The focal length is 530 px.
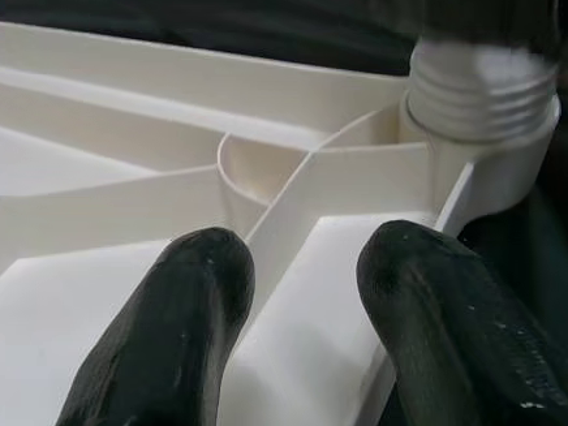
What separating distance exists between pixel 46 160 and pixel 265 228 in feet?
0.442

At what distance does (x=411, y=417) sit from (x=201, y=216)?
12.9cm

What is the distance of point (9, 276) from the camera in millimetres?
196

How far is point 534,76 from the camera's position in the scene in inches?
5.81

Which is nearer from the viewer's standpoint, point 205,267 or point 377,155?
point 205,267

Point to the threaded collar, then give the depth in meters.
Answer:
[483,90], 0.154 meters

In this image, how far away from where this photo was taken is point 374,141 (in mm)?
192

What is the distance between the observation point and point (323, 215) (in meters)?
0.186

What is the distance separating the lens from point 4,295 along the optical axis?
0.190m

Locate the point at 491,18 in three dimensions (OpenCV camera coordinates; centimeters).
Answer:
(5.2, -4.9, 13.5)

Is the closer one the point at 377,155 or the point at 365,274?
the point at 365,274

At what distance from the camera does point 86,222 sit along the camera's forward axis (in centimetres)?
20.0

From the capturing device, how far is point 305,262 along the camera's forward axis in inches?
6.86

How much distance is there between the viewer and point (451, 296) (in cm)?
6.9

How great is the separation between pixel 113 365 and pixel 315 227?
5.04 inches

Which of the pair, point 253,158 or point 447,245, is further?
point 253,158

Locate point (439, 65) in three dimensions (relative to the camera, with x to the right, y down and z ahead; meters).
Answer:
(0.045, -0.043, 0.157)

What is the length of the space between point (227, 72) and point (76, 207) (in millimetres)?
87
